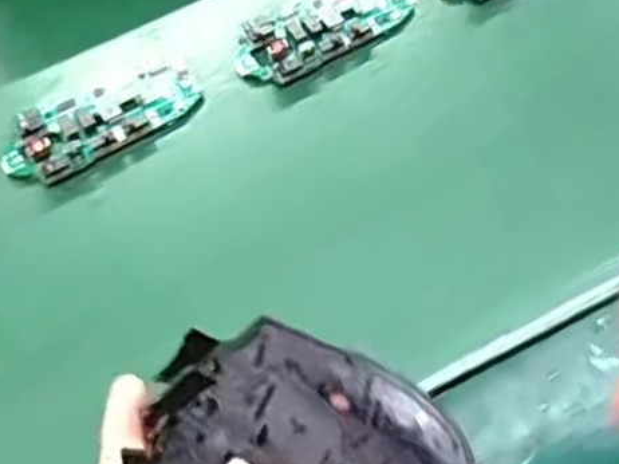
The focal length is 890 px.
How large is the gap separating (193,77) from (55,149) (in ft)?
0.255

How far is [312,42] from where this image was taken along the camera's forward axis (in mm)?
445

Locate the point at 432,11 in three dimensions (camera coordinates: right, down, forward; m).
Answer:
(0.065, -0.116, 0.470)

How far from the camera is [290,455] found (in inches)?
11.06

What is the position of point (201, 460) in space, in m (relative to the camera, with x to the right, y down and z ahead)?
(-0.035, 0.074, 0.289)

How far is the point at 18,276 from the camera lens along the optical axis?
16.22 inches

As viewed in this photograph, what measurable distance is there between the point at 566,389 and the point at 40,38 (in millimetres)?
386

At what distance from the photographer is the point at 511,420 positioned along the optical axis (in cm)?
34.2

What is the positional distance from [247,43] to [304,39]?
0.096 ft

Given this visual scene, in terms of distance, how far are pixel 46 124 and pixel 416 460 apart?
0.828 ft

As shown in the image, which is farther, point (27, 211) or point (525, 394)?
point (27, 211)

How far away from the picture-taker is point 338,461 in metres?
0.276

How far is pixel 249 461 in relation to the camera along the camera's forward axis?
0.934 ft

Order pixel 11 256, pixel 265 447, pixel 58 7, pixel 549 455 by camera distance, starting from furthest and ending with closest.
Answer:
pixel 58 7
pixel 11 256
pixel 549 455
pixel 265 447

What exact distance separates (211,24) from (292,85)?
0.190ft

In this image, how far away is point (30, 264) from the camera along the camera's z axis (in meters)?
0.414

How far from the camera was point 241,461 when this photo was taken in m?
0.282

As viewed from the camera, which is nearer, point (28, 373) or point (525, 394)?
point (525, 394)

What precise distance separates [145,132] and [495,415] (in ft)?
0.684

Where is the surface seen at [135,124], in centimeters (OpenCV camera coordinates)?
(-8.2, -5.1, 42.4)

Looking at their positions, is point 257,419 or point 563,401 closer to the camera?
point 257,419

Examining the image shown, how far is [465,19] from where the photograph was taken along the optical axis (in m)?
0.476

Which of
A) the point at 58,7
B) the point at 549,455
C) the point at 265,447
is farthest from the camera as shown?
the point at 58,7
